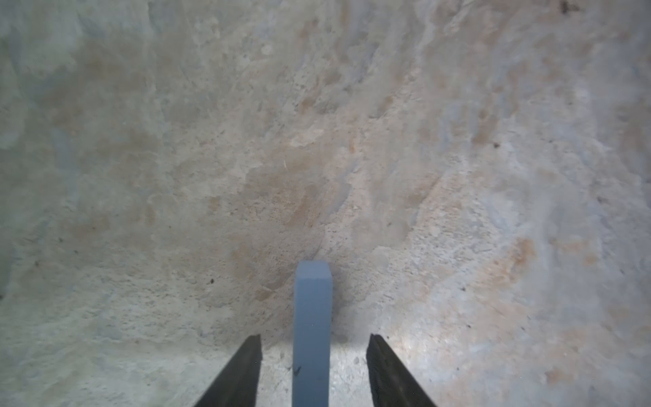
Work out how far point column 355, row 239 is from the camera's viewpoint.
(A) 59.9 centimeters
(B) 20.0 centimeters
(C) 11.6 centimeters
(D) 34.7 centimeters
(C) 11.6 centimeters
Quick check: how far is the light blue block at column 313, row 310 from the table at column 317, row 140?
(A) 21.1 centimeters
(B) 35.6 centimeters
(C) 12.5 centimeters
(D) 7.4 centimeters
(D) 7.4 centimeters
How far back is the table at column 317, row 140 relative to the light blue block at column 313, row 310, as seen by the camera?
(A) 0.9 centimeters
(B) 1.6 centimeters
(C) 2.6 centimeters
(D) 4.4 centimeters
(C) 2.6 centimeters
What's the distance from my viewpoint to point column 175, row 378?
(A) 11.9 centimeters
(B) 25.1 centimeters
(A) 11.9 centimeters
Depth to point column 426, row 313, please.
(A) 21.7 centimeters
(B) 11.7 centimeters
(B) 11.7 centimeters
